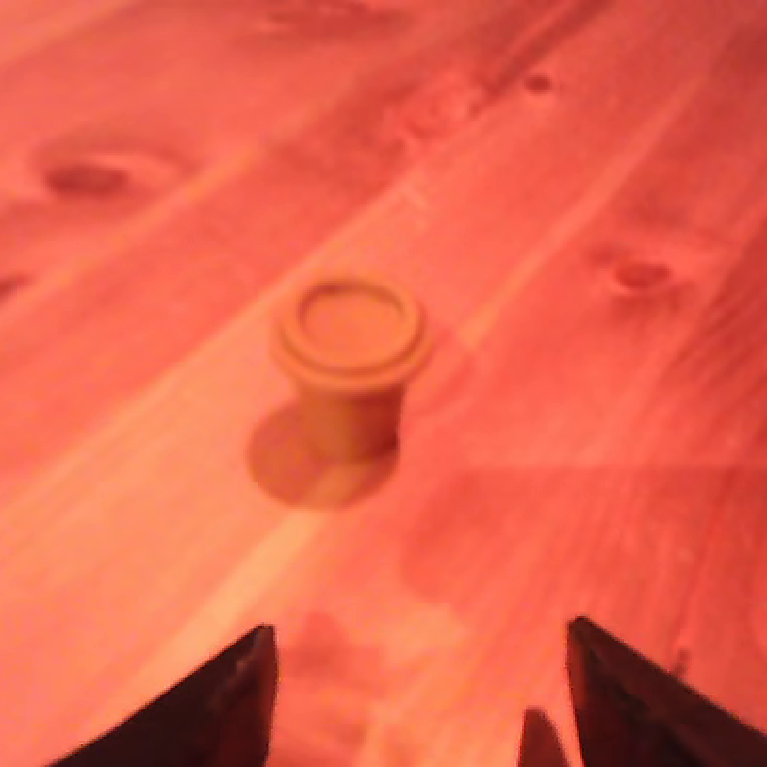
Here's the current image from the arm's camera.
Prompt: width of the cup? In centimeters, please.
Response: 2.6 cm

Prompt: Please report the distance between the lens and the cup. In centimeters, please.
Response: 15.7 cm

